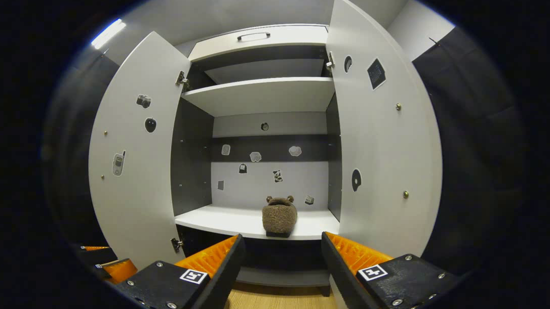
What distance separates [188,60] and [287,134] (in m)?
0.537

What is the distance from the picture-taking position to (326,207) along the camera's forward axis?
61.6cm

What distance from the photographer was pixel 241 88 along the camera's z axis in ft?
1.541

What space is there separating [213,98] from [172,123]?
178 millimetres

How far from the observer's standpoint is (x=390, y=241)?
0.117 metres

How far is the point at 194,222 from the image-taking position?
412 mm

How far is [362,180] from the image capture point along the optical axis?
227 millimetres

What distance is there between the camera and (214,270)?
0.258 feet

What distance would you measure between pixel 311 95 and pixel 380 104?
0.394 metres

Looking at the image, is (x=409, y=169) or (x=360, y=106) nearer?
(x=409, y=169)

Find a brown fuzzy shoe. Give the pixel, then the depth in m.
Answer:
(279, 216), 0.334 m

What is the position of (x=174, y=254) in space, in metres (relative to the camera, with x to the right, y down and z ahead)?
(-0.326, 0.355, 0.345)

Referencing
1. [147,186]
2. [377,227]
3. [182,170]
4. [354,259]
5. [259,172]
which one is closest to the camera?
[354,259]

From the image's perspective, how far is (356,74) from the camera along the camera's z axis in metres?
0.219

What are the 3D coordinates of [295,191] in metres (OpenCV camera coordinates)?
(0.084, 0.172, 0.645)

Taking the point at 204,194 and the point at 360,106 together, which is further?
the point at 204,194

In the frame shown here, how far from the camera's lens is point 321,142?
25.69 inches

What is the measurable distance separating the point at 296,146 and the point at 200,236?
22.93 inches
